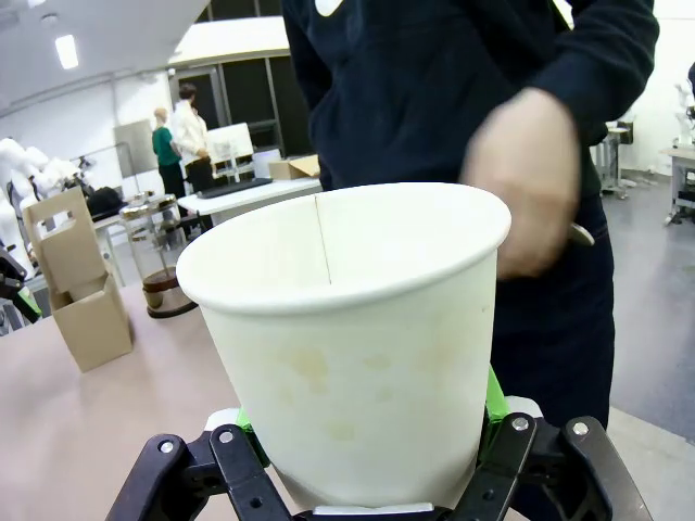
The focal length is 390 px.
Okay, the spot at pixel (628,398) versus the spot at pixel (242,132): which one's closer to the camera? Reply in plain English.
The spot at pixel (628,398).
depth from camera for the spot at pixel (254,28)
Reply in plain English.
The camera is 5.73m from the spot at pixel (254,28).
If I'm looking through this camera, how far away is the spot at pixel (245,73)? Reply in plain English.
Around 6.09m.
